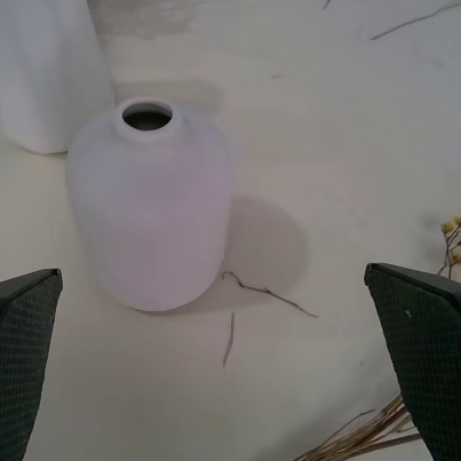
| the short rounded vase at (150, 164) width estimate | 6.8 cm |
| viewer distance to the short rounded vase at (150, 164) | 17.5 cm |
